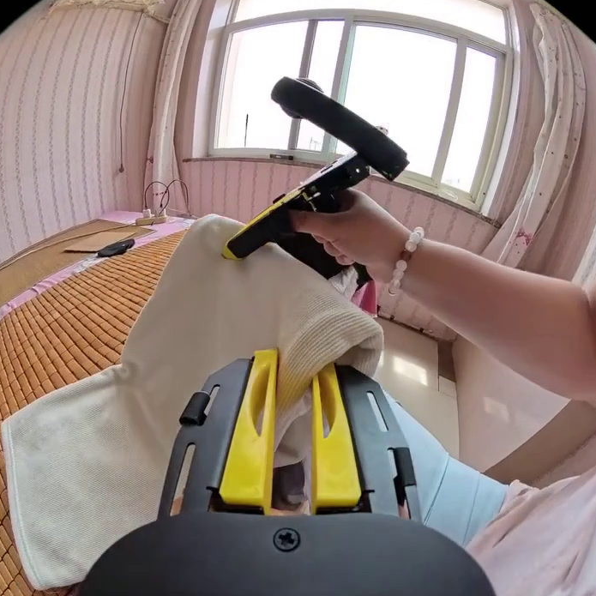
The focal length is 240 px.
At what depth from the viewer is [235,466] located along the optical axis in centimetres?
5.9

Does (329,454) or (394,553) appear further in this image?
(329,454)

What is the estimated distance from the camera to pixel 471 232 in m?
1.38

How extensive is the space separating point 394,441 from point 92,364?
2.053ft

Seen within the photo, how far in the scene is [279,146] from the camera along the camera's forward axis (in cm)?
187.4

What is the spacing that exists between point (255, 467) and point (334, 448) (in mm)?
26

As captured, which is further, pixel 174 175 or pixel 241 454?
pixel 174 175

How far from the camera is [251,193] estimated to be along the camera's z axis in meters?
1.91

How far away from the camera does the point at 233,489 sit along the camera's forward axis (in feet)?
0.17

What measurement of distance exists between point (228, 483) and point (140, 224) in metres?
1.79

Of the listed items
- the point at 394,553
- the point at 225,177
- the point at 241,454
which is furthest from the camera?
the point at 225,177

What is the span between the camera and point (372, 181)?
59.24 inches

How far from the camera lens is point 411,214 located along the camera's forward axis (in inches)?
59.45

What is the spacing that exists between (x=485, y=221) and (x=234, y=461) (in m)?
1.85

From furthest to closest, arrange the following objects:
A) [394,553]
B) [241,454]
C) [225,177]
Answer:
1. [225,177]
2. [241,454]
3. [394,553]

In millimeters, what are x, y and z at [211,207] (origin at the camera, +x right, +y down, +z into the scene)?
(-771, -842, 2087)

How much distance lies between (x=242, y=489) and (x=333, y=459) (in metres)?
0.03

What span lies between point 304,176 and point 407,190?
28.40 inches

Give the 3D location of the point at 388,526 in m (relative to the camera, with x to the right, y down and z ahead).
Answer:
(0.022, 0.052, 0.037)

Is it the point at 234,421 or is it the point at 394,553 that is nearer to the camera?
the point at 394,553

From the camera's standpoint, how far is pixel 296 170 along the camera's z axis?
5.613 feet

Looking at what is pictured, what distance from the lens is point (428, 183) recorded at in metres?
1.54

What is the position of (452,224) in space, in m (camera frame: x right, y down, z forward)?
(1.009, -0.534, 1.412)
